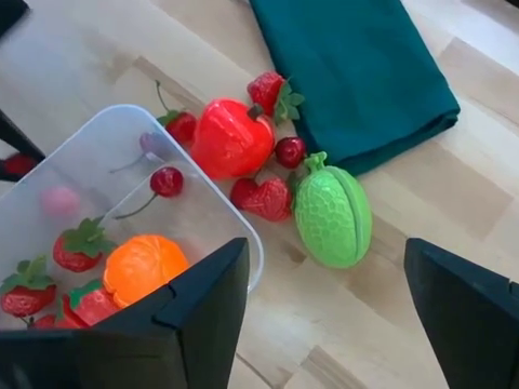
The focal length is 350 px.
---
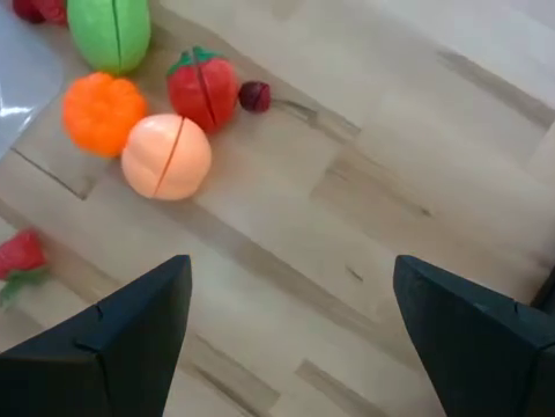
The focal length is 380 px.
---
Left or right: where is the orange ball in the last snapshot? left
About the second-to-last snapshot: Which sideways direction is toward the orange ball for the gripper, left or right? left
